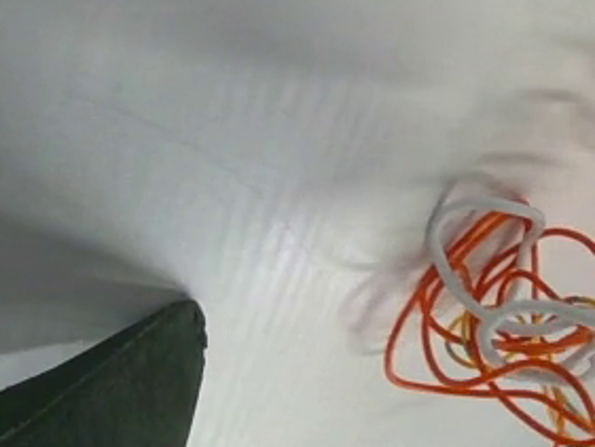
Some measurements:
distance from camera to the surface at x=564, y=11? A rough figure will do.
156 mm
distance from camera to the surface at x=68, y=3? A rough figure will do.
102 mm
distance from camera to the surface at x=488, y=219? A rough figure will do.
189 mm
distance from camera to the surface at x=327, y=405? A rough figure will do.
202 mm
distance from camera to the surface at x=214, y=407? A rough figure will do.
174 mm
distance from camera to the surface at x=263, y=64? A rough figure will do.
124 mm
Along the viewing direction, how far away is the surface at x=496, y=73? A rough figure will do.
157 mm
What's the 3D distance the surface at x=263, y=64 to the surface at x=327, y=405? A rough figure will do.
104 mm
